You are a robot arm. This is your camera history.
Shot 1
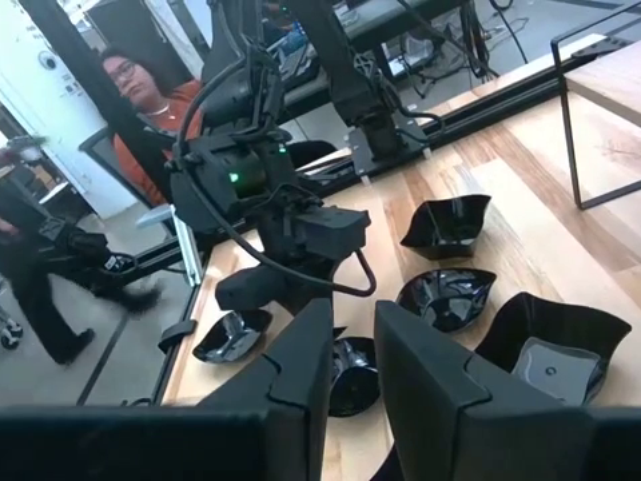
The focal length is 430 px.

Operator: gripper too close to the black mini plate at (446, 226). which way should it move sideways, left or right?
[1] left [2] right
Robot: 1
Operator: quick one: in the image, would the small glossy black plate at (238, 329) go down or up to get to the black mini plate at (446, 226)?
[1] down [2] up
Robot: 2
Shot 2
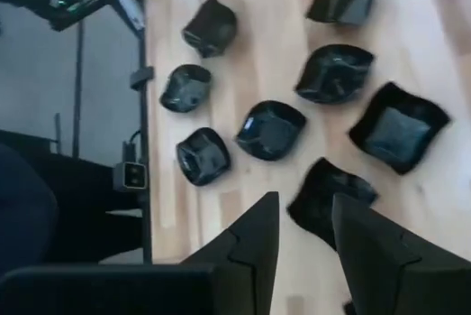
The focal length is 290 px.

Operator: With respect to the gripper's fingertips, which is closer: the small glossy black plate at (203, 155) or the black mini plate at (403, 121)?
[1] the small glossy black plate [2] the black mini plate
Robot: 2
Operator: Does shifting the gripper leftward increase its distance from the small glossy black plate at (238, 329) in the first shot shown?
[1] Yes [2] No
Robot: 2
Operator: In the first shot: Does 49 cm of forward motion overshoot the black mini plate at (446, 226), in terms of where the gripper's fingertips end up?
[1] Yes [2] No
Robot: 1
